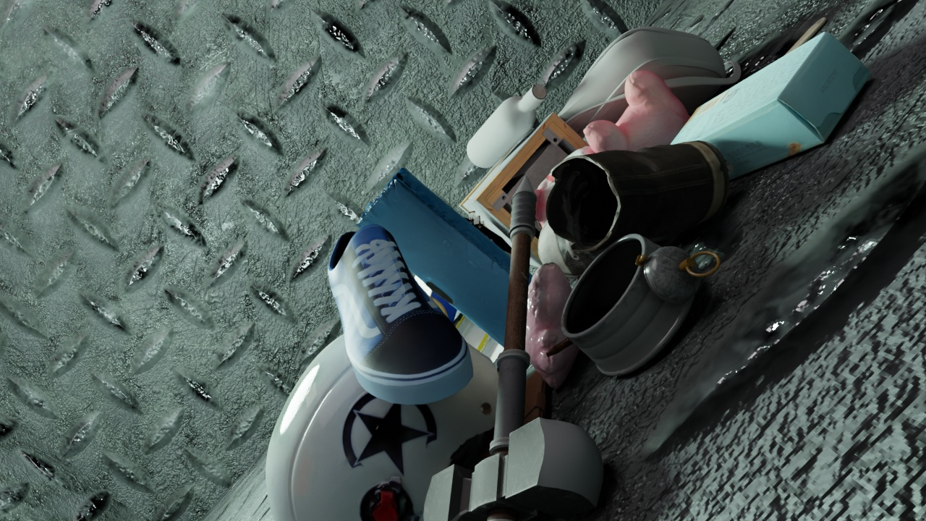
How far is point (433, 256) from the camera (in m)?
0.692
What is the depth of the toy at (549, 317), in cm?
57.0
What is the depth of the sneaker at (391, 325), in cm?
54.7
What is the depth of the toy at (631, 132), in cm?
73.8
